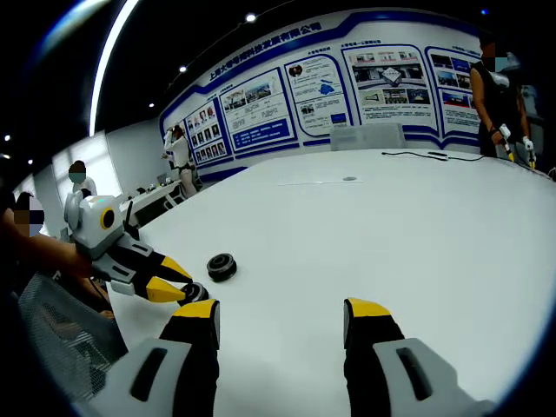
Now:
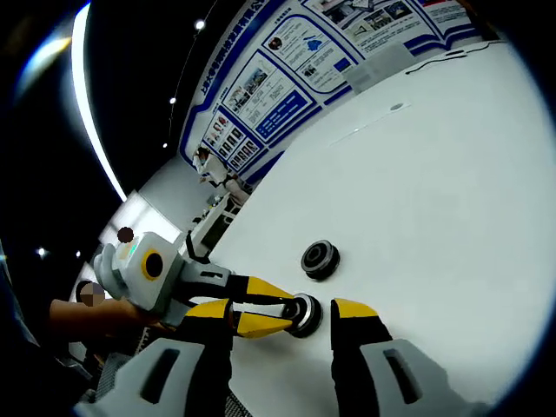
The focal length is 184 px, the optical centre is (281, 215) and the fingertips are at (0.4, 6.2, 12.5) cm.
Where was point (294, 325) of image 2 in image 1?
[185, 300]
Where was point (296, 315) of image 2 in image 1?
[189, 295]
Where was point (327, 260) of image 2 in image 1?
[225, 267]
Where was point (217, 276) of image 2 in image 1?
[143, 250]
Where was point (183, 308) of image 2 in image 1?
[113, 262]
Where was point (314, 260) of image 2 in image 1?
[217, 264]
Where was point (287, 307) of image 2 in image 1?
[186, 288]
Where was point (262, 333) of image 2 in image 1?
[162, 298]
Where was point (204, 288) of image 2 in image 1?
[132, 254]
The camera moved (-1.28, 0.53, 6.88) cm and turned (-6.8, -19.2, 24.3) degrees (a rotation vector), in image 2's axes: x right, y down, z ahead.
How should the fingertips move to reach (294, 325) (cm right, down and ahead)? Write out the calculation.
Match in image 1: (185, 300)
Lens distortion: too large to triangulate
Depth by eye ≈ 14.4 cm
Right of the camera ≈ 1.1 cm
Down from the camera ≈ 9.9 cm
Offset = (right, down, depth) - fingertips = (1.1, 9.9, 14.4) - (0.4, 6.2, 12.5) = (0.7, 3.7, 1.9) cm
Is that point where the fingertips would close? no
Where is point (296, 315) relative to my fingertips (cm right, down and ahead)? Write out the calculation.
Match in image 1: (189, 295)
Lens distortion: too large to triangulate
Depth by eye ≈ 14.9 cm
Right of the camera ≈ 1.4 cm
Down from the camera ≈ 9.1 cm
Offset = (right, down, depth) - fingertips = (1.4, 9.1, 14.9) - (0.4, 6.2, 12.5) = (1.0, 2.9, 2.4) cm
Is that point where the fingertips would close? no
